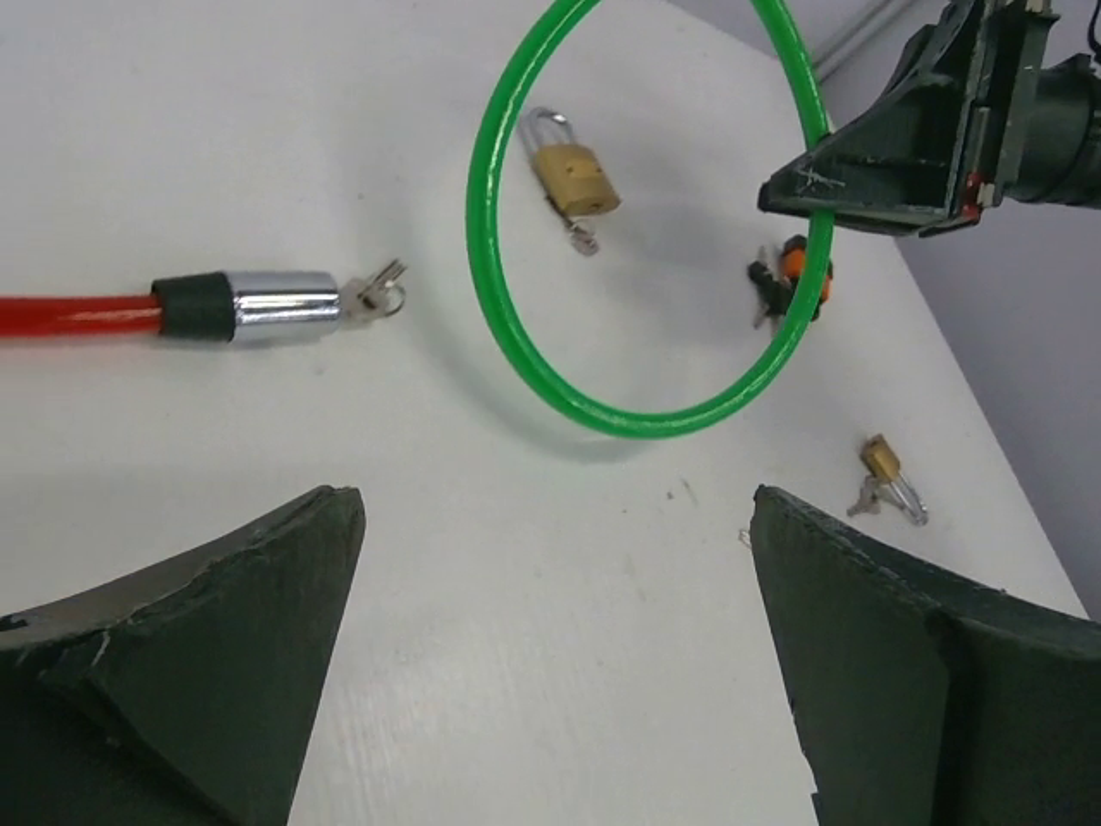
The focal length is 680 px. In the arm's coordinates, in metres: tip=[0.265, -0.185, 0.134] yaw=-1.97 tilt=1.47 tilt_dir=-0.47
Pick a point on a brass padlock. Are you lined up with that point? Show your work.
Brass padlock: at (568, 167)
Going straight down, the gripper lands at: (352, 620)
Offset right in the picture ≈ 0.071 m
Offset up in the picture ≈ 0.271 m
Picture right, in the arm's axes = (cos(yaw), sin(yaw)) = (cos(-1.97), sin(-1.97)) = (-0.389, -0.921)
Picture up, in the arm's axes = (-sin(yaw), cos(yaw)) = (0.921, -0.389)
Move = offset right · picture right + offset up · picture up = 0.071 · (-0.389, -0.921) + 0.271 · (0.921, -0.389) = (0.222, -0.171) m
Goal = tip + move = (0.265, -0.185) + (0.222, -0.171) = (0.487, -0.356) m
Length of the move = √(0.222² + (-0.171)²) = 0.280 m
Lined up (within 0.02 m)? 0.280 ≥ 0.02, so no
